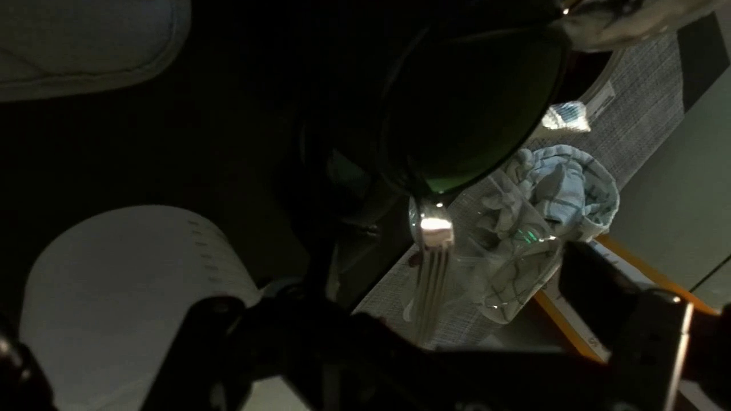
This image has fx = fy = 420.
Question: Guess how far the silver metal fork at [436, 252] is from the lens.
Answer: 162 millimetres

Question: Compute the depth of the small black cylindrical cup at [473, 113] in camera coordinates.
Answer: 163 millimetres

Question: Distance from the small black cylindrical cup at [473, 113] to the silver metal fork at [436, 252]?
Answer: 56 millimetres

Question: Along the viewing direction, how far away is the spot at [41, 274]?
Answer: 188 millimetres

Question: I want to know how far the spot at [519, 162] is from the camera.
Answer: 383 millimetres

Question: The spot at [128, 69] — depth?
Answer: 174 millimetres

